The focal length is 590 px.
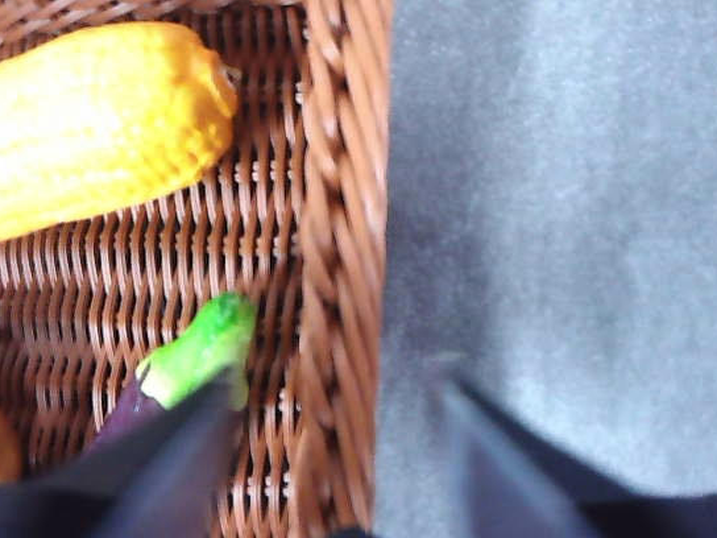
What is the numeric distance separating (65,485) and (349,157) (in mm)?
66

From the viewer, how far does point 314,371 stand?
0.104 metres

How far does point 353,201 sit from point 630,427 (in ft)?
0.320

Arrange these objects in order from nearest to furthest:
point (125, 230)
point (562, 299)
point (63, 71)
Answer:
point (63, 71) → point (562, 299) → point (125, 230)

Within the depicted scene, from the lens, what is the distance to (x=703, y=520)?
0.189 feet

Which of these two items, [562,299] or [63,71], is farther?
[562,299]

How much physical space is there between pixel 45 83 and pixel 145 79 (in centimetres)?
2.5

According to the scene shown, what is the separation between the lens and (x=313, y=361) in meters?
0.104

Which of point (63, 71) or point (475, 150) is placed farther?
point (475, 150)

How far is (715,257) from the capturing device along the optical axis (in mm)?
145

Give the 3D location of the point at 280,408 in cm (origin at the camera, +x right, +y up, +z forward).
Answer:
(-2.2, -3.9, 16.4)

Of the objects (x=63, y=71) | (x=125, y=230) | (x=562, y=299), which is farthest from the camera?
(x=125, y=230)

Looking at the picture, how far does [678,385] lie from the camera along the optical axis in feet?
0.482

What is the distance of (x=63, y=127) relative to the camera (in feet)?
0.437

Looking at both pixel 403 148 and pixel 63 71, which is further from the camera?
pixel 403 148

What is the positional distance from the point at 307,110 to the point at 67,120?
6.2 centimetres

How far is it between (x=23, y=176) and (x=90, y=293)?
0.166ft

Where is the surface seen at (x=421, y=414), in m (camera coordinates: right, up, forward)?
(0.017, -0.040, 0.166)

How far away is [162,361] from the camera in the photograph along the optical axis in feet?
0.447

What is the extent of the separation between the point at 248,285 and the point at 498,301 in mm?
69

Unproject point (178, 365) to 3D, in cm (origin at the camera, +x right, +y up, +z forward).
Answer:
(-4.1, -2.2, 13.4)

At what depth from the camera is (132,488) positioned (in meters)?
0.080

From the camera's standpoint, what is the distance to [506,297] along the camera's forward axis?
160 millimetres
